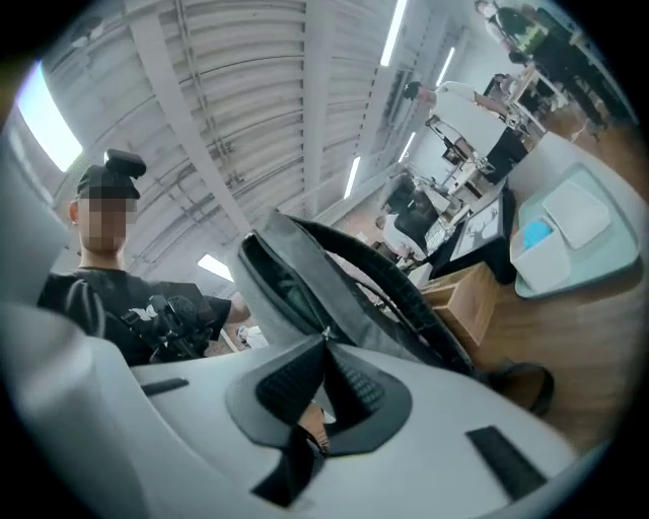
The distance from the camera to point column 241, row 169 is 1.80 metres.
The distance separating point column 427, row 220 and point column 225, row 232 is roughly 2.94 metres.
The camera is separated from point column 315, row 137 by 1.94 metres.
